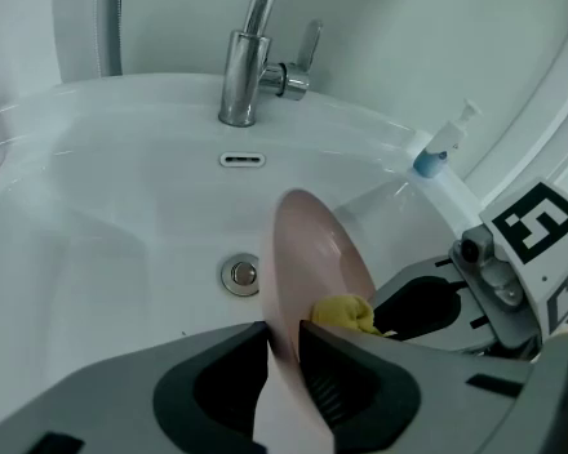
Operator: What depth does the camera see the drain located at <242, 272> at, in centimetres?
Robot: 26.3 centimetres
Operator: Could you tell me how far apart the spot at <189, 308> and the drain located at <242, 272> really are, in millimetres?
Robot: 84 millimetres
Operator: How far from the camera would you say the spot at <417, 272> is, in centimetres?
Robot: 15.4 centimetres
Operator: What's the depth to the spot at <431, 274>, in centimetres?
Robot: 14.3 centimetres
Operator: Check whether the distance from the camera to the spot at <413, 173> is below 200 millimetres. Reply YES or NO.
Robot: NO
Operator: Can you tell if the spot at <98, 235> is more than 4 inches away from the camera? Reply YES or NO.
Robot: YES
